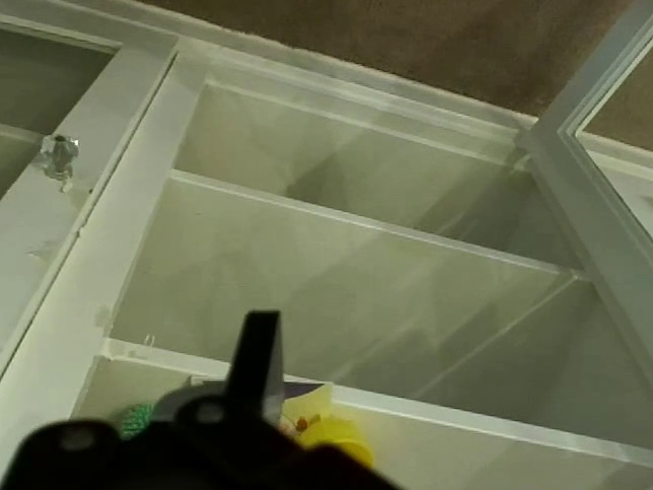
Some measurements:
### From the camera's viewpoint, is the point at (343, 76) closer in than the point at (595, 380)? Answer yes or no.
No

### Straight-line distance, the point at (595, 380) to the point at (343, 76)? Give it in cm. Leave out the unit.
54.6

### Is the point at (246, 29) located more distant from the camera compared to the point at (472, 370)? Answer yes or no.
Yes

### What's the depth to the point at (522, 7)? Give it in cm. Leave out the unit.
107.5

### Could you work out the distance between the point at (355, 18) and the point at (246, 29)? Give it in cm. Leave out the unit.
15.9

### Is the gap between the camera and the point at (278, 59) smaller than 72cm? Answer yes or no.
No

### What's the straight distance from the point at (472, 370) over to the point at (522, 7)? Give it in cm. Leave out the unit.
53.6

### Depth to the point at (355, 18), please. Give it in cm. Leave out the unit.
108.0

